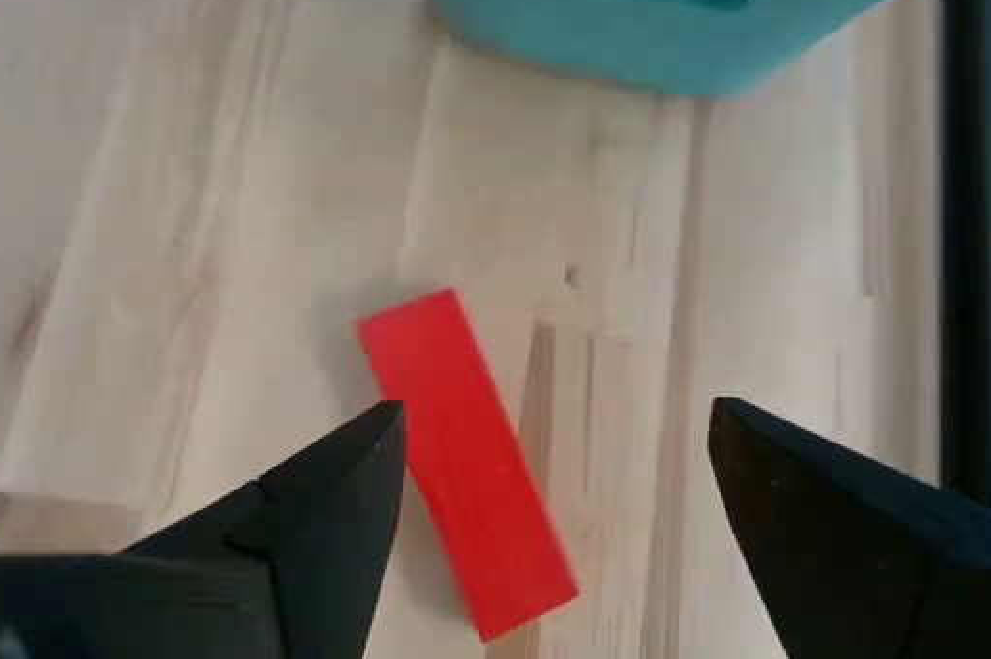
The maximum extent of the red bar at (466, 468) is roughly 3.6in.
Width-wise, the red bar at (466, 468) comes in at 1.2in.
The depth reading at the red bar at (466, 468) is 6.5in.
